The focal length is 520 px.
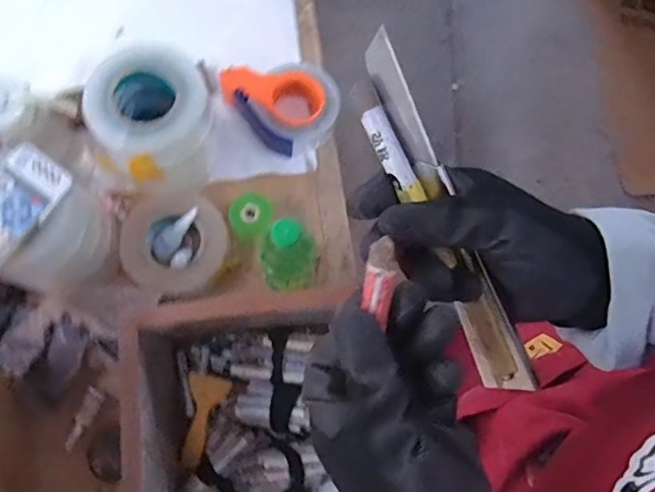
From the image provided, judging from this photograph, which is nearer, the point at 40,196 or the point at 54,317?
the point at 40,196

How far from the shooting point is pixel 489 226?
0.841 ft

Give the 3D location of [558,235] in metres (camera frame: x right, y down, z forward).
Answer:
(0.113, -0.005, 0.266)

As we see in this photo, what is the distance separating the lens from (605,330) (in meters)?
0.287

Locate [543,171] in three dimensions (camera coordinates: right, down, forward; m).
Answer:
(0.619, -0.214, 1.552)

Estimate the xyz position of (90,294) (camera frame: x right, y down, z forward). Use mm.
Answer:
(-304, 62, 652)

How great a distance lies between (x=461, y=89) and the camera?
153.8cm

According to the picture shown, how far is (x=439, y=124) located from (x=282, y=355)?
114.6 cm

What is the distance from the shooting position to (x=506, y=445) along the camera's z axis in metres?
0.416

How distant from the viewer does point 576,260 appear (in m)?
0.264

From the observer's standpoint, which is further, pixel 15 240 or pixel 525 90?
pixel 525 90

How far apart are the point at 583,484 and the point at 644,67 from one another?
76.20 inches

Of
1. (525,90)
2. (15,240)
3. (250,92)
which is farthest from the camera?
(525,90)

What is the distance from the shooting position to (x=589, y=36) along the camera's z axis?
5.422ft

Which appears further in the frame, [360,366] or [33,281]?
[33,281]

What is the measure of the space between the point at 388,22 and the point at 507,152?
1.680ft

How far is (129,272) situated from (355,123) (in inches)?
39.77

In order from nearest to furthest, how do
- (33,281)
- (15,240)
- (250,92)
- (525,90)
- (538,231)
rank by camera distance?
1. (538,231)
2. (15,240)
3. (33,281)
4. (250,92)
5. (525,90)

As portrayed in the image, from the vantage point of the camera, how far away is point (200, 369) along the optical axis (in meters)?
0.638

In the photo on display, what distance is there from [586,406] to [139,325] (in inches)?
15.66

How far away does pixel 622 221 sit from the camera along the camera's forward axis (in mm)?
286

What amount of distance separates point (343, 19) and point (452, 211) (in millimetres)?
1410

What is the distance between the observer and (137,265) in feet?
2.265
